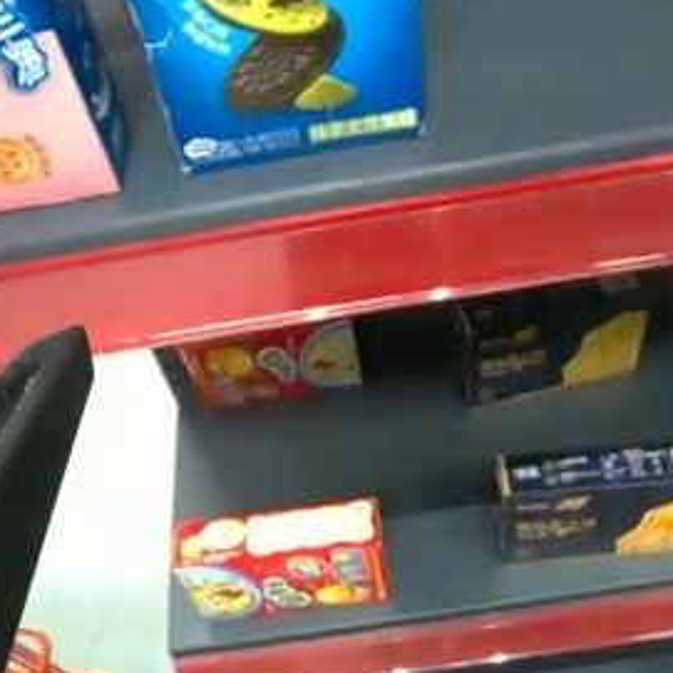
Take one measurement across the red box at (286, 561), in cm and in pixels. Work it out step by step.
True size ≈ 16.7 cm
Opposite edges: (177, 575), (384, 549)
Apparent size = sqrt((384 - 177)^2 + (575 - 549)^2) = 209 px
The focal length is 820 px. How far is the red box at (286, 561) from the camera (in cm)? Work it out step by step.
Distance = focal length * true size / apparent size = 820 * 16.7 / 209 = 65.5 cm
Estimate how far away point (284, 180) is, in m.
0.304
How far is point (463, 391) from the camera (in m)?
0.785
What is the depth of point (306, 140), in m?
0.305
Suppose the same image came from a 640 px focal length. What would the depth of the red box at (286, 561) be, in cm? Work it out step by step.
Distance = focal length * true size / apparent size = 640 * 16.7 / 209 = 51.1 cm
